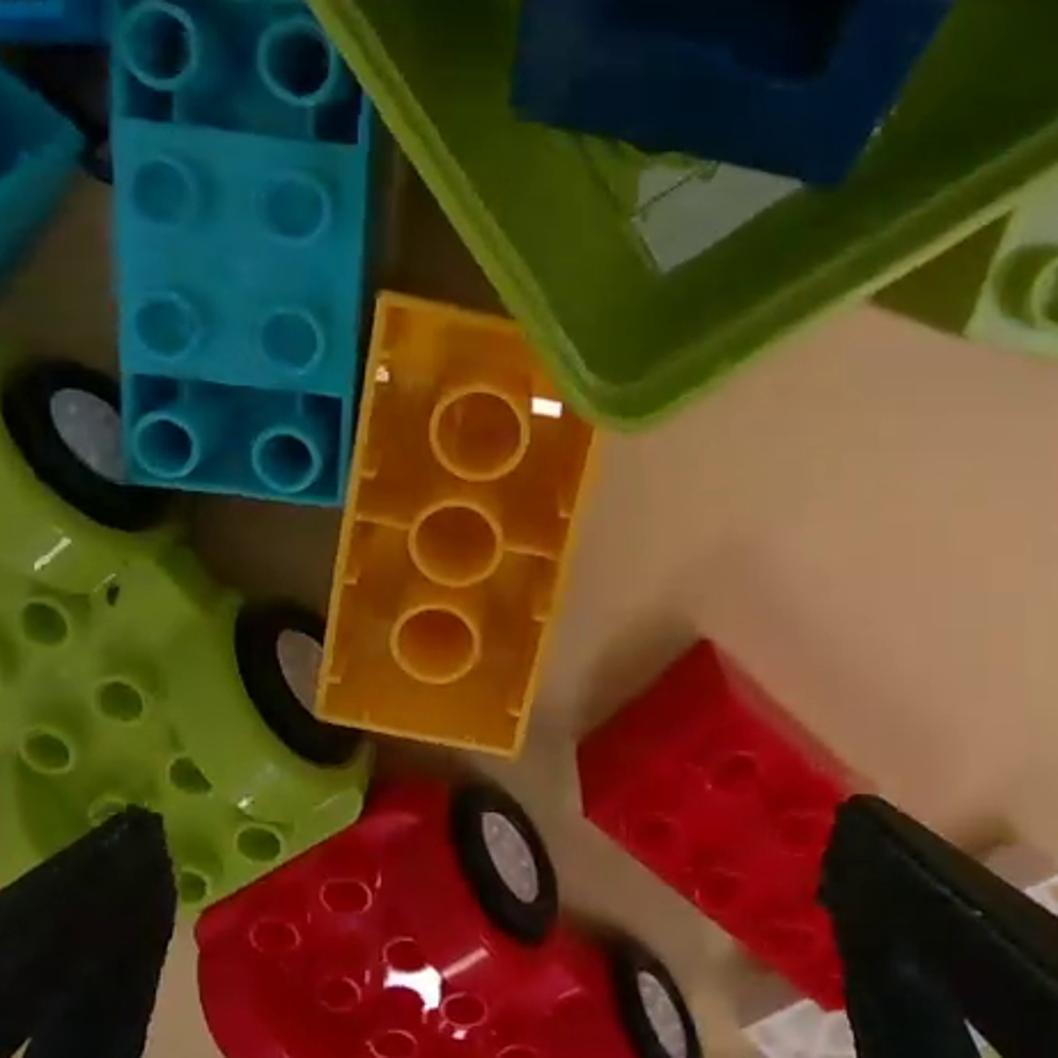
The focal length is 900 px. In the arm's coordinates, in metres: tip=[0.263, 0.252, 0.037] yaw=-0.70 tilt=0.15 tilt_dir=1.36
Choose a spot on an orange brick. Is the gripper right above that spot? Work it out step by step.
Orange brick: pixel (455, 526)
Spot straight below the gripper: (518, 669)
Error right in the image ≈ -0.010 m
Error up in the image ≈ 0.021 m
Image right, in the arm's axes = (cos(yaw), sin(yaw)) = (cos(-0.70), sin(-0.70)) = (0.765, -0.644)
Image up, in the arm's axes = (-sin(yaw), cos(yaw)) = (0.644, 0.765)
Move = error right × image right + error up × image up = -0.010 × (0.765, -0.644) + 0.021 × (0.644, 0.765) = (0.006, 0.023) m
New position = tip + move = (0.263, 0.252) + (0.006, 0.023) = (0.269, 0.275) m
Distance to move = √(0.006² + 0.023²) = 0.024 m
Lined up (within 0.02 m)? 0.024 ≥ 0.02, so no
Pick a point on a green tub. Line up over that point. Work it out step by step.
Green tub: pixel (636, 359)
Spot straight below the gripper: (518, 669)
Error right in the image ≈ 0.014 m
Error up in the image ≈ 0.048 m
Image right, in the arm's axes = (cos(yaw), sin(yaw)) = (cos(-0.70), sin(-0.70)) = (0.765, -0.644)
Image up, in the arm's axes = (-sin(yaw), cos(yaw)) = (0.644, 0.765)
Move = error right × image right + error up × image up = 0.014 × (0.765, -0.644) + 0.048 × (0.644, 0.765) = (0.042, 0.028) m
New position = tip + move = (0.263, 0.252) + (0.042, 0.028) = (0.305, 0.280) m
Distance to move = √(0.042² + 0.028²) = 0.050 m
Already lined up (within 0.02 m)? 0.050 ≥ 0.02, so no
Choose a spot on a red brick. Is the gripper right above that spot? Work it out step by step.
Red brick: pixel (719, 813)
Spot straight below the gripper: (518, 669)
Error right in the image ≈ 0.034 m
Error up in the image ≈ -0.031 m
Image right, in the arm's axes = (cos(yaw), sin(yaw)) = (cos(-0.70), sin(-0.70)) = (0.765, -0.644)
Image up, in the arm's axes = (-sin(yaw), cos(yaw)) = (0.644, 0.765)
Move = error right × image right + error up × image up = 0.034 × (0.765, -0.644) + (-0.031) × (0.644, 0.765) = (0.006, -0.046) m
New position = tip + move = (0.263, 0.252) + (0.006, -0.046) = (0.269, 0.206) m
Distance to move = √(0.006² + (-0.046)²) = 0.046 m
Lined up (within 0.02 m)? 0.046 ≥ 0.02, so no
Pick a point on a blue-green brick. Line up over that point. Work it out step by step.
Blue-green brick: pixel (239, 244)
Spot straight below the gripper: (518, 669)
Error right in the image ≈ -0.036 m
Error up in the image ≈ 0.061 m
Image right, in the arm's axes = (cos(yaw), sin(yaw)) = (cos(-0.70), sin(-0.70)) = (0.765, -0.644)
Image up, in the arm's axes = (-sin(yaw), cos(yaw)) = (0.644, 0.765)
Move = error right × image right + error up × image up = -0.036 × (0.765, -0.644) + 0.061 × (0.644, 0.765) = (0.012, 0.070) m
New position = tip + move = (0.263, 0.252) + (0.012, 0.070) = (0.275, 0.322) m
Distance to move = √(0.012² + 0.070²) = 0.071 m
Already lined up (within 0.02 m)? 0.071 ≥ 0.02, so no
